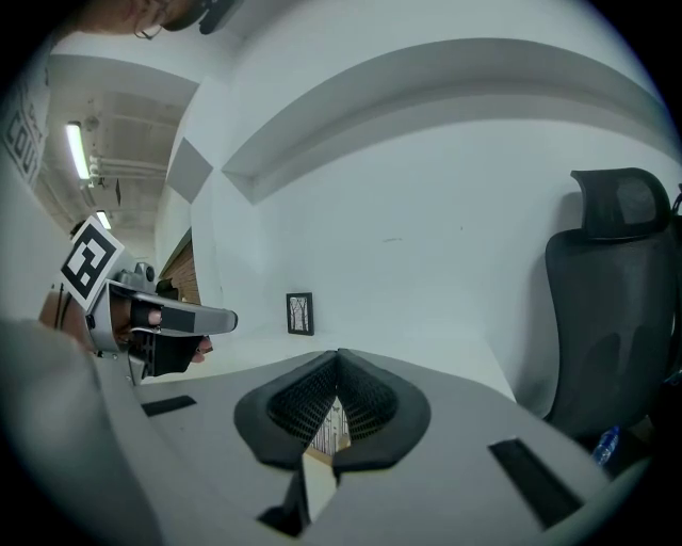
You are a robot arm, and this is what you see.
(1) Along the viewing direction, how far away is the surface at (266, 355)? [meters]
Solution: Estimated at 0.434 m.
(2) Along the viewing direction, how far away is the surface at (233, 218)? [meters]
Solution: Estimated at 0.592 m.
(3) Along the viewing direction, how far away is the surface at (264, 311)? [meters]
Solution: Estimated at 0.680 m.
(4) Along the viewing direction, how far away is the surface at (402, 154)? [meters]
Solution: Estimated at 0.364 m.
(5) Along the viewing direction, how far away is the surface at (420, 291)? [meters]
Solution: Estimated at 0.392 m.
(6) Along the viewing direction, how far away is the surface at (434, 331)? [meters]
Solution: Estimated at 0.382 m.
